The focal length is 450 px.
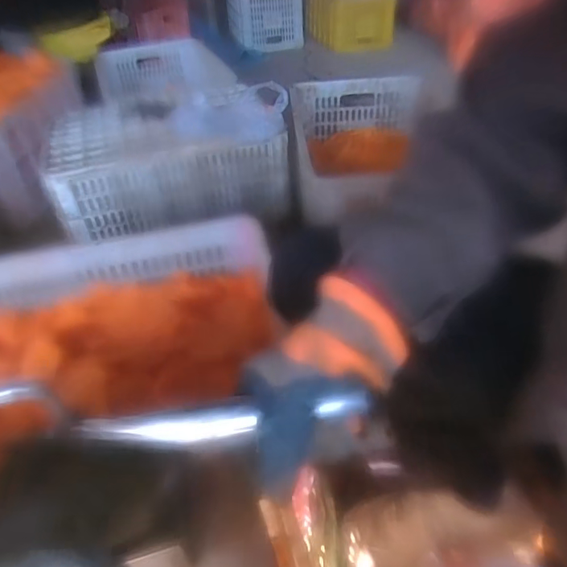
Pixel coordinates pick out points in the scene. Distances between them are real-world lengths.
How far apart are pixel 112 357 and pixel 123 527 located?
0.33m

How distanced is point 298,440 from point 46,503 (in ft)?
0.45

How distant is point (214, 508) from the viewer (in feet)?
0.96

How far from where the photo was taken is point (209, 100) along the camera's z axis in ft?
3.40

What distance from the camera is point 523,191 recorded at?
0.27m

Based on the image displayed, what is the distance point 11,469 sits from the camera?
0.25 meters

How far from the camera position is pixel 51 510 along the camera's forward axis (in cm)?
23.9

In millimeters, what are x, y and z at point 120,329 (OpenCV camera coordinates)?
(-213, 58, 591)

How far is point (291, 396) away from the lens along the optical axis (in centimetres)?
26.5

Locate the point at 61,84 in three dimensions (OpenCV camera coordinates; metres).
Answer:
(-0.624, -0.561, 1.217)

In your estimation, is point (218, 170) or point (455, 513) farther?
point (218, 170)

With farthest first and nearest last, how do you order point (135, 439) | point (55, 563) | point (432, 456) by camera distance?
1. point (432, 456)
2. point (135, 439)
3. point (55, 563)

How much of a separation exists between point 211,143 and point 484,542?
2.414ft

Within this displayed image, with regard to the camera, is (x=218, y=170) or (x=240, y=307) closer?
(x=240, y=307)

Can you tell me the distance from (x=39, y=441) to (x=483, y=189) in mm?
307

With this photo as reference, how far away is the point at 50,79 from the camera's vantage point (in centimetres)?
122.2

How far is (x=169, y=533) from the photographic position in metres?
0.26

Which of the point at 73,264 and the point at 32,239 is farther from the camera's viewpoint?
the point at 32,239

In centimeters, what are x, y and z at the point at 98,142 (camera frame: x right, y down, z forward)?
(-38.0, -29.0, 89.9)

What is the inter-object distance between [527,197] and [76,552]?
29.8cm

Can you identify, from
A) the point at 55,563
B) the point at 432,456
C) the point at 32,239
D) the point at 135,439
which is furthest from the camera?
the point at 32,239

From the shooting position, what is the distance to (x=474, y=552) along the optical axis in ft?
1.85

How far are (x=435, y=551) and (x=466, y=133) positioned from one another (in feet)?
1.65
